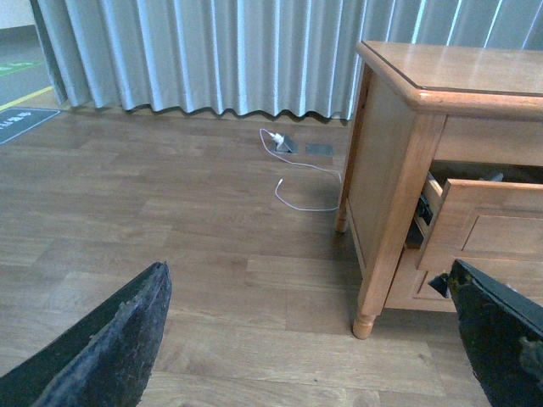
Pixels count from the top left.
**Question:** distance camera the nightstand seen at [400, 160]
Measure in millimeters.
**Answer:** about 463 millimeters

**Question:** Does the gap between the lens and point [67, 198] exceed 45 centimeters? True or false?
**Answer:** true

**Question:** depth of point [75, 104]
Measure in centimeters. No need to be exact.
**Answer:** about 179 centimeters

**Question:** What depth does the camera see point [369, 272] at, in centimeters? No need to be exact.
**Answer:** about 60 centimeters

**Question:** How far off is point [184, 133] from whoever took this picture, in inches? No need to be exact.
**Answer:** about 63 inches

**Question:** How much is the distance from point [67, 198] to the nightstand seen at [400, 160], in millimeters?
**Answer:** about 1058 millimeters

